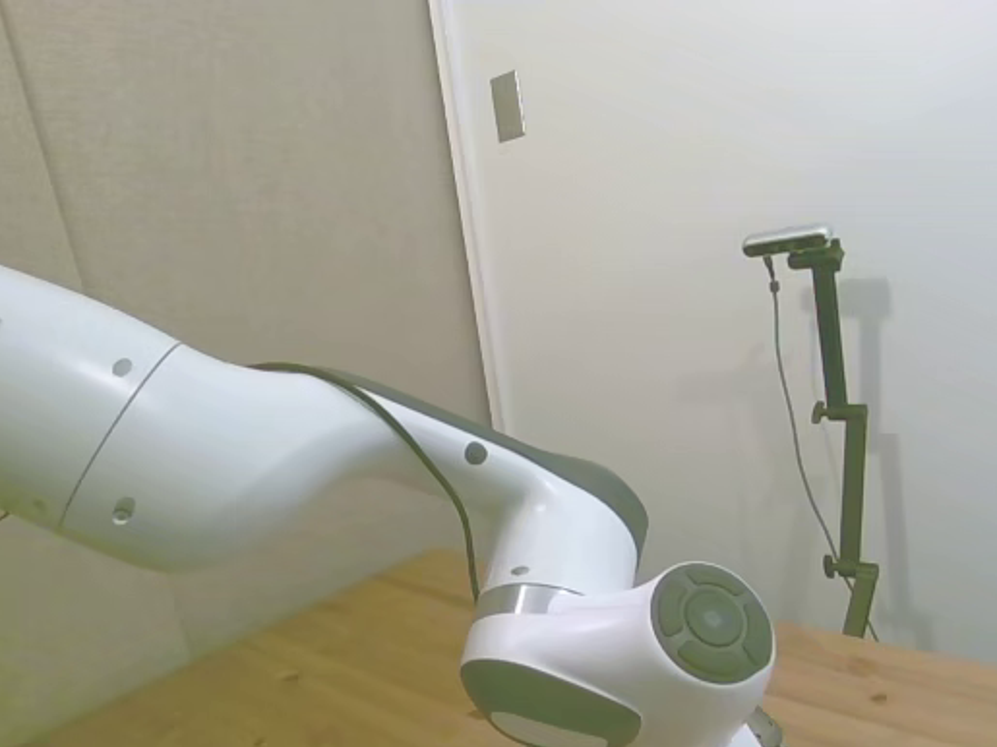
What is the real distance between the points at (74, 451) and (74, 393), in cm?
2.5
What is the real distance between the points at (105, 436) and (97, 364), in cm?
3.2
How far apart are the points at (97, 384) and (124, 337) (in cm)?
2.9
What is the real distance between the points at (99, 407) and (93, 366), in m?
0.019
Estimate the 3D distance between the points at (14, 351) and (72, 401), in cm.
3.0
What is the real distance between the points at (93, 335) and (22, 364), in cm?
3.1
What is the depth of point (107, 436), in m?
0.326
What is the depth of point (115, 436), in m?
0.342
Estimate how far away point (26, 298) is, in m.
0.330
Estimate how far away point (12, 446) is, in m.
0.317
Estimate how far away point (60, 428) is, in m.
0.320
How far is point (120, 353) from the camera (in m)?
0.338
